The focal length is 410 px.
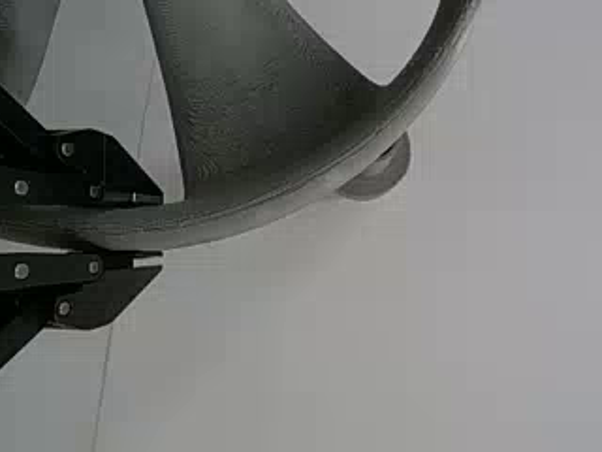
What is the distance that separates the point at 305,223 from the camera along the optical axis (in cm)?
37.2

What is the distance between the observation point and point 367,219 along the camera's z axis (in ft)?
1.220

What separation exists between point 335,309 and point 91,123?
11.14 inches

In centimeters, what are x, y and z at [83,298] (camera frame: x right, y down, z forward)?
(-6.2, 2.1, 11.9)

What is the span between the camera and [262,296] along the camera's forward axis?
14.48 inches

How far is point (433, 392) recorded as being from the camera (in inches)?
14.03

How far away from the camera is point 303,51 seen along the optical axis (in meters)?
0.155

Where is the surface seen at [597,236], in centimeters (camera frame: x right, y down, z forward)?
(28.1, 1.0, 36.5)

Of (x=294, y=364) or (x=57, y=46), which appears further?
(x=57, y=46)

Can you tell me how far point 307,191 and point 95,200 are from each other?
0.065m

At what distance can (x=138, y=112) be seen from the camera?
38.7 centimetres

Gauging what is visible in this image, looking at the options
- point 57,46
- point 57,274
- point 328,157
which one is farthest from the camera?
point 57,46

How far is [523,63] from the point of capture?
383 millimetres

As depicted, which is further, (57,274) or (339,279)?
(339,279)

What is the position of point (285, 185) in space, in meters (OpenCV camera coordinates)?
(-0.005, -0.013, 0.128)

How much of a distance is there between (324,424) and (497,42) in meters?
0.397

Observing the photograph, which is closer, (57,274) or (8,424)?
(57,274)

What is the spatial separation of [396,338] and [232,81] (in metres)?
0.283

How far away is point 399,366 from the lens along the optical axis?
1.179ft

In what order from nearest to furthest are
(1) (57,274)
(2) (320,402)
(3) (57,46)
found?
1. (1) (57,274)
2. (2) (320,402)
3. (3) (57,46)

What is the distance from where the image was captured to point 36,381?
366 mm

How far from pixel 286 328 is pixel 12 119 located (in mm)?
291

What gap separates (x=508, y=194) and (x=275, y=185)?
31.7 cm
